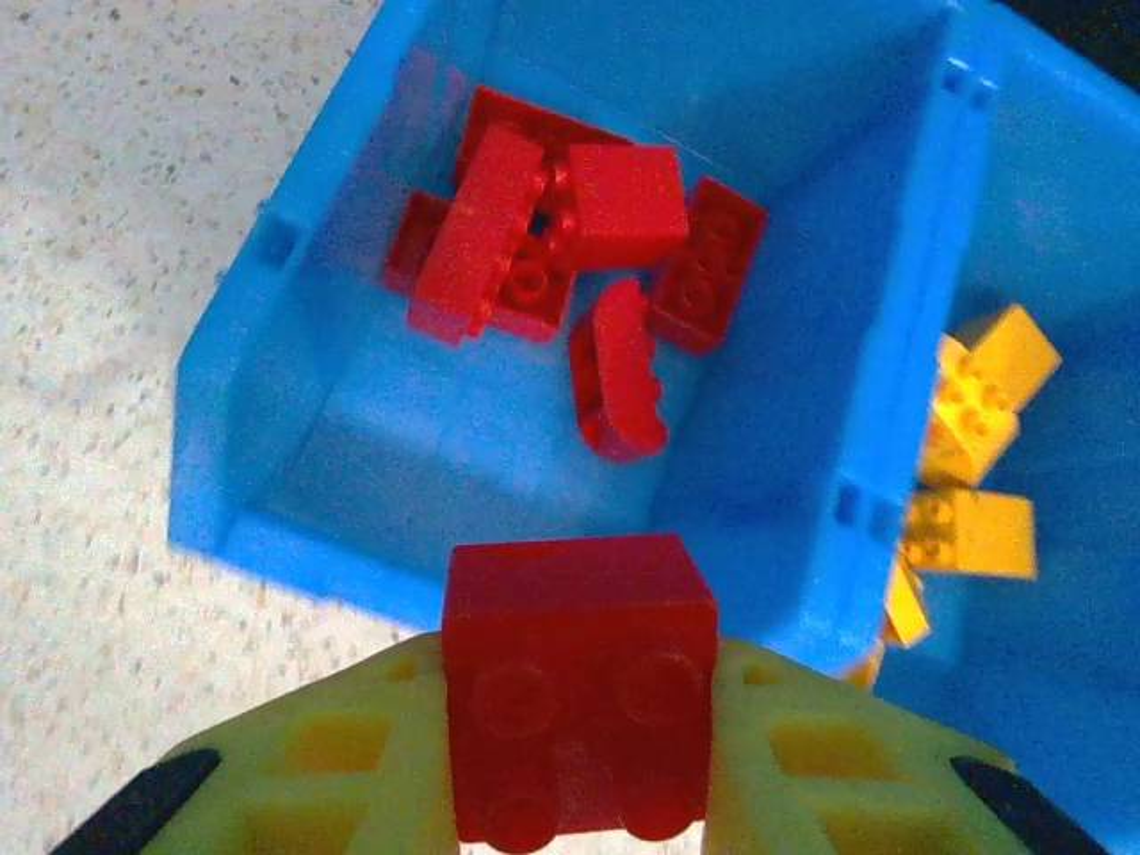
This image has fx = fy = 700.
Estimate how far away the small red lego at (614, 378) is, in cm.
24.6
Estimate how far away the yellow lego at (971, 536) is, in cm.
27.7
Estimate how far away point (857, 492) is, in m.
0.168
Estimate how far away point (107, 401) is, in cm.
22.6
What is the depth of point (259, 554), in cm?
18.0
